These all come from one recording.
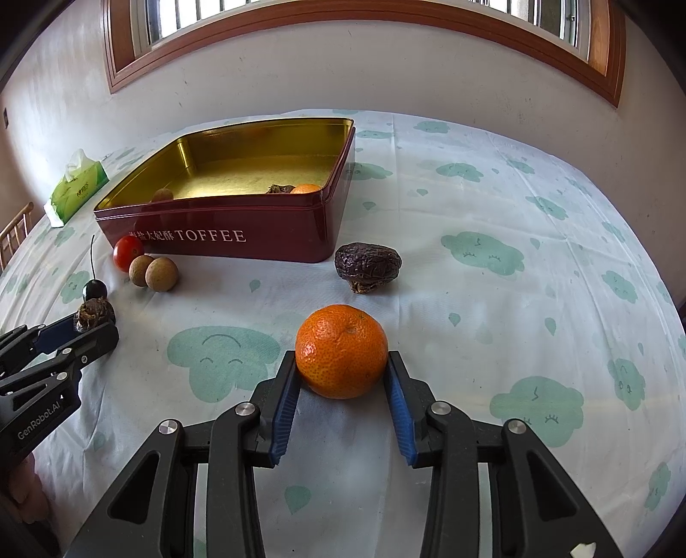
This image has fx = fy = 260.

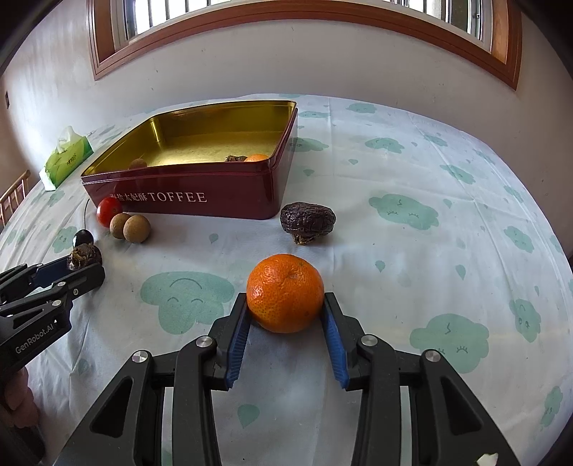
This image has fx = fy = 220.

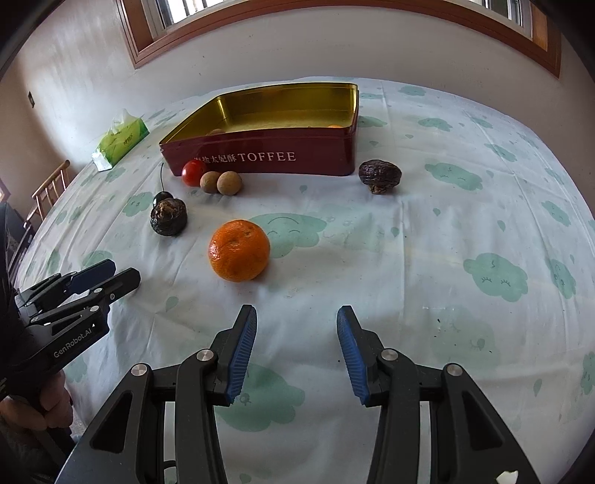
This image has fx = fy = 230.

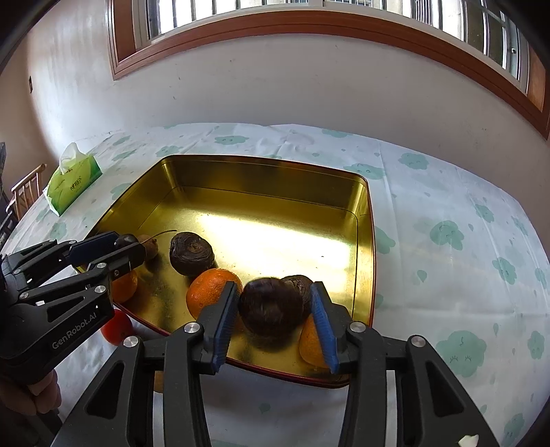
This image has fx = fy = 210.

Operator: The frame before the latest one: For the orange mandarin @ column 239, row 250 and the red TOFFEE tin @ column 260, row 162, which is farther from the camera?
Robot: The red TOFFEE tin.
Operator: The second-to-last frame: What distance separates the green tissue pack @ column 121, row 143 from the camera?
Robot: Around 351 millimeters.
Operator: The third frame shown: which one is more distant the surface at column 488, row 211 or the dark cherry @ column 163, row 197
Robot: The dark cherry @ column 163, row 197.
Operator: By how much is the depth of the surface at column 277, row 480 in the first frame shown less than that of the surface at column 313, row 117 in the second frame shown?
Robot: 240 millimeters.
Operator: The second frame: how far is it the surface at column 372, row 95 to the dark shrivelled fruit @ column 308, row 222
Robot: Around 568 millimeters.
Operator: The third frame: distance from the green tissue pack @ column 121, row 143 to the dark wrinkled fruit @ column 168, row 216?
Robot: Around 379 millimeters.
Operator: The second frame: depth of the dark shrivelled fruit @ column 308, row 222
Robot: Around 138 millimeters.
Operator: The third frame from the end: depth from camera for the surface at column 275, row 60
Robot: Around 450 millimeters.
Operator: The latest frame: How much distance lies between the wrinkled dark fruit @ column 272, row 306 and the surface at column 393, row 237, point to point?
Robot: Around 154 millimeters.
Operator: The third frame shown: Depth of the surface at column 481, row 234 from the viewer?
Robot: Around 151 millimeters.
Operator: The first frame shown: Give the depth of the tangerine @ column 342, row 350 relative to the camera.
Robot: Around 100 millimeters.
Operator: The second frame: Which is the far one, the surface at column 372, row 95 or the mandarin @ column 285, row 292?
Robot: The surface at column 372, row 95.
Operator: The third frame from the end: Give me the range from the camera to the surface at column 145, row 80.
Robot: Around 501 millimeters.
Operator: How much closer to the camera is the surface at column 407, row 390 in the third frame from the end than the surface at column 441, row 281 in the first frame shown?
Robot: 70 millimeters.
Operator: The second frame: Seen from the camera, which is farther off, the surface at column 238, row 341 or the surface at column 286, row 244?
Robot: The surface at column 286, row 244.
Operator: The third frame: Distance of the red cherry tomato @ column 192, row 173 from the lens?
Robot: Around 219 millimeters.
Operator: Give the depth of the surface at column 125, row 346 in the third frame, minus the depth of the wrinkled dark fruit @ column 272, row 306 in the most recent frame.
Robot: 22 millimeters.
